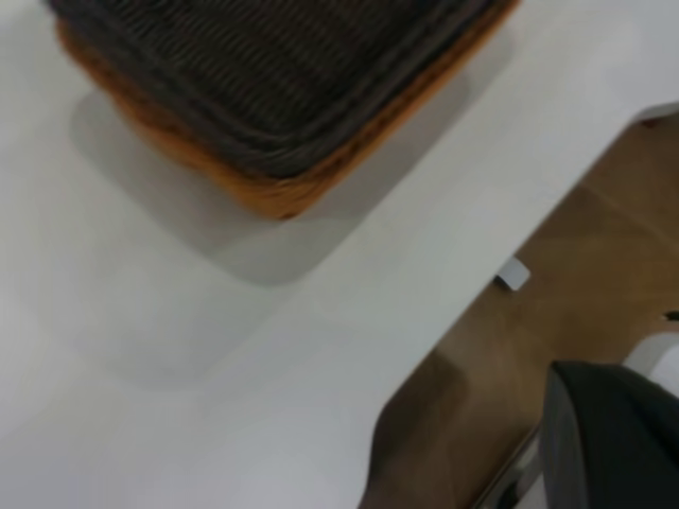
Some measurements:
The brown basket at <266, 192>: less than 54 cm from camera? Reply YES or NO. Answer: YES.
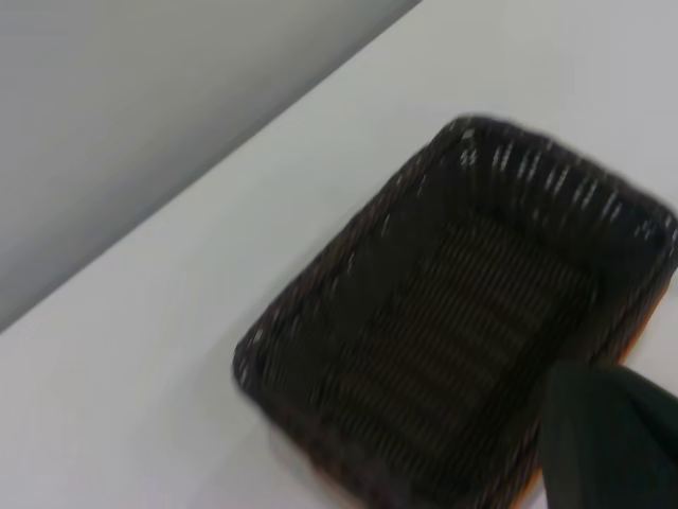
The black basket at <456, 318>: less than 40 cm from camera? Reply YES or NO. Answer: NO.
